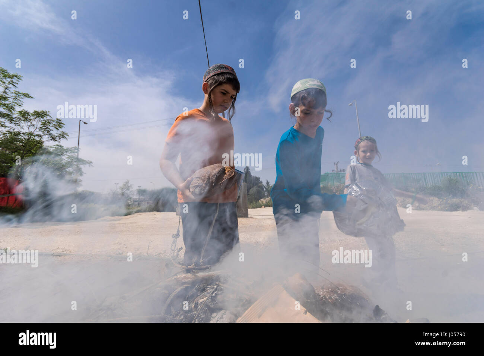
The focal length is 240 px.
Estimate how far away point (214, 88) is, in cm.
134.4
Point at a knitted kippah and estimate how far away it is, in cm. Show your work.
Position in the image: (218, 70)
Opposite edges: (203, 75), (233, 68)
Apparent span = √((233 − 203)² + (75 − 68)²) = 31 px
Physical span ≈ 17.7 cm
Depth = focal length × physical span / apparent span = 240 × 17.7 / 31 = 137.0 cm
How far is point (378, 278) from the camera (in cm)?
153.6
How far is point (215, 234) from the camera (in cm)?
138.7
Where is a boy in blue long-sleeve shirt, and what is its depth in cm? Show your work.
Position in the image: (302, 181)
Opposite edges: (298, 272), (306, 80)
Apparent span = √((306 − 298)² + (272 − 80)²) = 192 px
Physical span ≈ 105.6 cm
Depth = focal length × physical span / apparent span = 240 × 105.6 / 192 = 132.0 cm
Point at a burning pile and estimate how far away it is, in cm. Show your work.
Position in the image: (236, 302)
Opposite edges: (103, 302), (393, 321)
Apparent span = √((393 − 103)² + (321 − 302)²) = 291 px
Physical span ≈ 139.5 cm
Depth = focal length × physical span / apparent span = 240 × 139.5 / 291 = 115.1 cm
